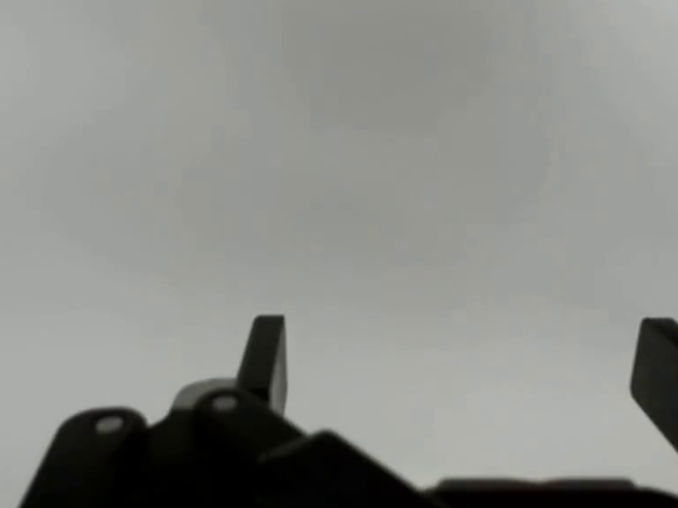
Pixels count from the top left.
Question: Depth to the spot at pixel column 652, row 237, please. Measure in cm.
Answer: I'd estimate 40.9 centimeters.

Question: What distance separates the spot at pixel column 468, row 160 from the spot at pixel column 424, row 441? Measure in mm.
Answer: About 225 millimeters.

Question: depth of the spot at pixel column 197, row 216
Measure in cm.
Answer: Roughly 44.0 centimeters.

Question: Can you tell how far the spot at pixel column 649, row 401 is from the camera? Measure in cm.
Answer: Close to 15.2 centimeters.

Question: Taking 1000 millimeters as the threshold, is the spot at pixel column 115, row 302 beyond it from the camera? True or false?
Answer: False

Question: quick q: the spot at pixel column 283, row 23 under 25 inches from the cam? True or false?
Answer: True

